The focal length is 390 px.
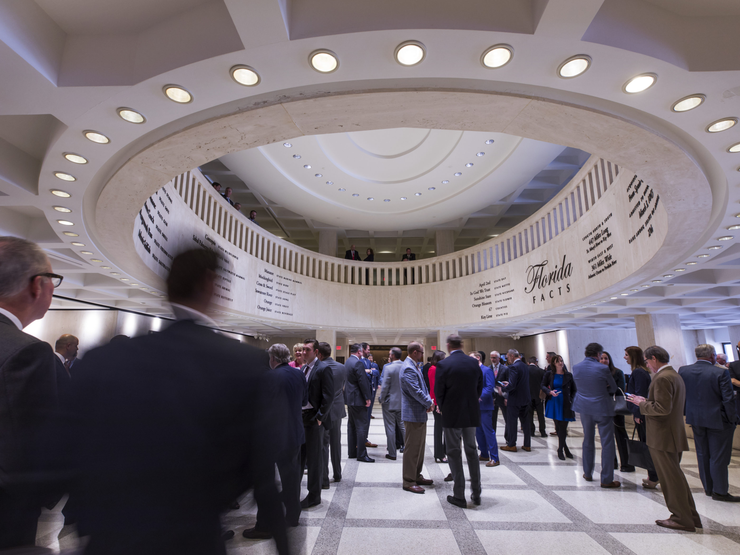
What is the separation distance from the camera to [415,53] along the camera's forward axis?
221 cm

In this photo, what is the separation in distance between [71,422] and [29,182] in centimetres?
401

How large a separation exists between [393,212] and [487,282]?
3694 millimetres

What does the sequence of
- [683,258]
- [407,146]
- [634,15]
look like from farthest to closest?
[407,146], [683,258], [634,15]

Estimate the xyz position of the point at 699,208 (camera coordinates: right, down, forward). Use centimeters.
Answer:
(350, -73, 395)

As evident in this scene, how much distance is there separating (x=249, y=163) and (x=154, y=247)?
13.8ft

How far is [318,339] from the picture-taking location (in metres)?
12.7

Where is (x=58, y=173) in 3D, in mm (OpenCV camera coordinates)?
(-2736, -920, 3519)

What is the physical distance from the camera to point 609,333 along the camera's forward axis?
51.7 ft

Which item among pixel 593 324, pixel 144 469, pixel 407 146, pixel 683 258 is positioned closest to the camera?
pixel 144 469

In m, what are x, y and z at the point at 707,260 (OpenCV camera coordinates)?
(5.16, -0.27, 5.68)

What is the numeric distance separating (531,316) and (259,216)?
10351 millimetres

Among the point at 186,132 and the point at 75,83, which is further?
the point at 186,132

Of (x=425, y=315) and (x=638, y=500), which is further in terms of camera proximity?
(x=425, y=315)

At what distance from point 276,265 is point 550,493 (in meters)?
8.37

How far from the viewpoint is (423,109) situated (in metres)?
2.78

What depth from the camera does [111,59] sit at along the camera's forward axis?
8.20 feet

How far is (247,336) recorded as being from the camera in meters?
15.6

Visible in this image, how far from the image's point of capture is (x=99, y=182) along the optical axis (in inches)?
151

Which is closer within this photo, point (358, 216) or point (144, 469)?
point (144, 469)

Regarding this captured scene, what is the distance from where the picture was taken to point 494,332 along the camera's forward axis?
1492cm

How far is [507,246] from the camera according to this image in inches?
422

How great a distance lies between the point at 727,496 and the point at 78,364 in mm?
5646
